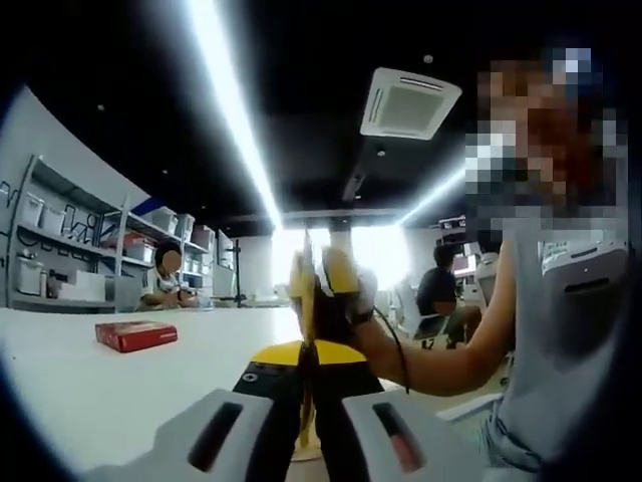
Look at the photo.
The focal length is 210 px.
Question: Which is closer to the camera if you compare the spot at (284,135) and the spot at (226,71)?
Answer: The spot at (226,71).

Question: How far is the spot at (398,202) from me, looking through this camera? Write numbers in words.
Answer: Fifteen feet.

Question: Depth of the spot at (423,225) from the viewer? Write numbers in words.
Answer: Sixteen feet.

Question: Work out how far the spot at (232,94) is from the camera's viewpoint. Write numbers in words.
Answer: Five feet.

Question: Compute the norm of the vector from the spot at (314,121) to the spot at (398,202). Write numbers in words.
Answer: Ten feet.

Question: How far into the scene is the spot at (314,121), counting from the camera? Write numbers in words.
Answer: Seven feet.

